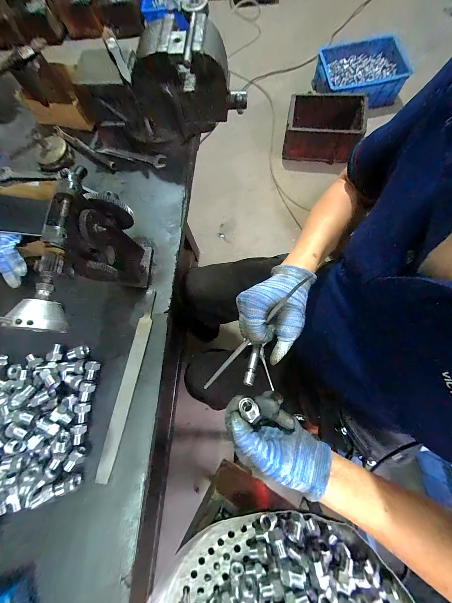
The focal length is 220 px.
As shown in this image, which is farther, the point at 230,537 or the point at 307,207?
the point at 307,207

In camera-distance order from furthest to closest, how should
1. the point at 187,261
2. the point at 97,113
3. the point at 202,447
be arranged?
the point at 187,261 → the point at 202,447 → the point at 97,113

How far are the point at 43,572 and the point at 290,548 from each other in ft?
1.158

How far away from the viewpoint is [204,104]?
0.454 meters

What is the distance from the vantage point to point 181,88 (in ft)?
1.394

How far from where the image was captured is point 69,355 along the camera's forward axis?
374 mm

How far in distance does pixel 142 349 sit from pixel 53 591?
0.347 metres

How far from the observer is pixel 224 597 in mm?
328

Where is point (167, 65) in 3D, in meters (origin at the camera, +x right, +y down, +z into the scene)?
(-0.102, -0.410, 0.388)

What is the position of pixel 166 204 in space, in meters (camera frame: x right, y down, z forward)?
(-0.126, -0.204, 0.470)

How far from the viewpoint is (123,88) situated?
403 millimetres

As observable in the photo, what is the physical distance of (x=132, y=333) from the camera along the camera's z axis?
39.5 centimetres

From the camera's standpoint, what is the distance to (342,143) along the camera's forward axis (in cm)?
111.9

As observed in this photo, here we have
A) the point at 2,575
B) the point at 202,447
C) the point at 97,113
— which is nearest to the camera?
the point at 2,575

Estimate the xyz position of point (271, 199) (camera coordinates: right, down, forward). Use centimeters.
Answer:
(22.8, -51.4, 112.7)

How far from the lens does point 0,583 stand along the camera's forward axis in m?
0.321

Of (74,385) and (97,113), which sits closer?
(74,385)

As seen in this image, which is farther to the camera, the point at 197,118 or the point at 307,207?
the point at 307,207

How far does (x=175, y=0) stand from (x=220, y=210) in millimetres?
1437

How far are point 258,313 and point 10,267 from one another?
17.29 inches

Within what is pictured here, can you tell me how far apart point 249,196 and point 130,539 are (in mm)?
1241

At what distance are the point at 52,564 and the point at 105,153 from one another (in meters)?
0.742

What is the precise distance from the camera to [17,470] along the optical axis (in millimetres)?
320
